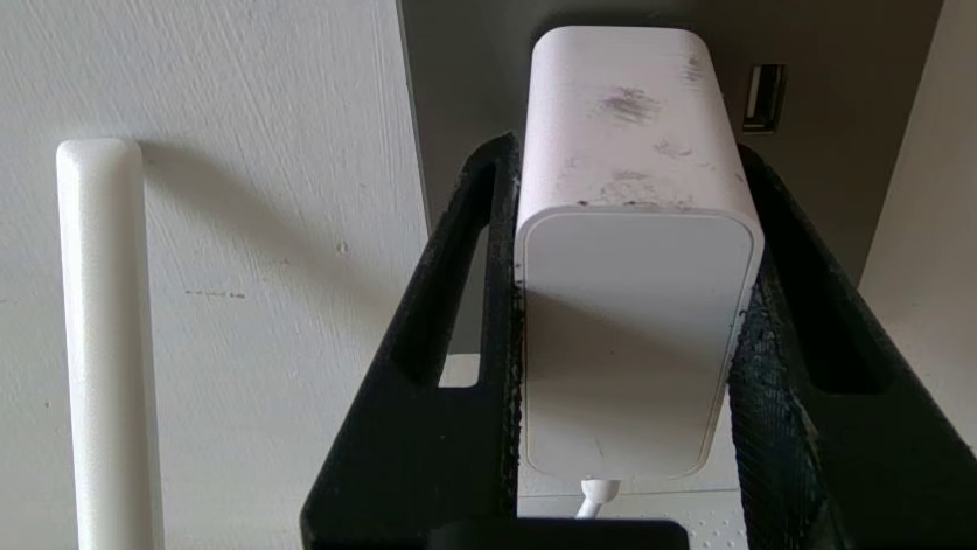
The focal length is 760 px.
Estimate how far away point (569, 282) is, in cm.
9.6
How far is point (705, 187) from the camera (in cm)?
9.4
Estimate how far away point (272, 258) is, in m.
0.160
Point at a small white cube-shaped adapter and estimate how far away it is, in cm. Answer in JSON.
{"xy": [637, 225], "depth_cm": 9.1}
